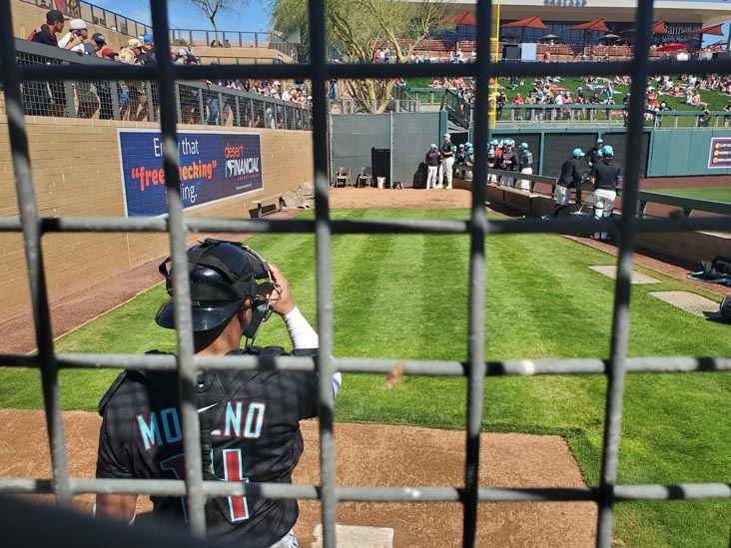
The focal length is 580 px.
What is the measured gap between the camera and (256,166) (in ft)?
56.6

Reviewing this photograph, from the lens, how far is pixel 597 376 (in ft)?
18.3

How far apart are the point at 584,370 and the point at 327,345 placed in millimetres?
553

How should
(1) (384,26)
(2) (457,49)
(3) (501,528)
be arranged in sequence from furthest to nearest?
(2) (457,49), (1) (384,26), (3) (501,528)

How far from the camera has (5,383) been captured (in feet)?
18.3

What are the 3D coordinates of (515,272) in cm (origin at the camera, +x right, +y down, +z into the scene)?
(259, -3, 1005)

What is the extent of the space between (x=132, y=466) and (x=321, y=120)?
1583 mm

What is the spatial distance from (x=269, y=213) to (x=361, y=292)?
9.41m

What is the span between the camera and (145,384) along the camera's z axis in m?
2.15

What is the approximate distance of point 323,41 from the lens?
1.19m

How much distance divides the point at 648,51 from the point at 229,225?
0.92 m

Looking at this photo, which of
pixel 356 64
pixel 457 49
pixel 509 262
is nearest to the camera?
pixel 356 64

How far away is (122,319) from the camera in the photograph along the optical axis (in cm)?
755

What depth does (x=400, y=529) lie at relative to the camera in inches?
141

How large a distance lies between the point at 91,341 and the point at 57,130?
356 cm

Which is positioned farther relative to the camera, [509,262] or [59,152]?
[509,262]

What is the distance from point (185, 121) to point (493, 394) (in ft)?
32.2

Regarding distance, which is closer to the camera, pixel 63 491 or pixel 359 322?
pixel 63 491

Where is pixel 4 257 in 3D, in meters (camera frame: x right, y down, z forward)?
(-4.58, -0.22, 7.41)

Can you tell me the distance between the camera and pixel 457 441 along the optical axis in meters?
4.53

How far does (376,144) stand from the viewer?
25.0m

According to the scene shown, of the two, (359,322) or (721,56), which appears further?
(359,322)

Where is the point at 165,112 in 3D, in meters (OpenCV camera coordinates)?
(-0.42, -0.34, 1.24)
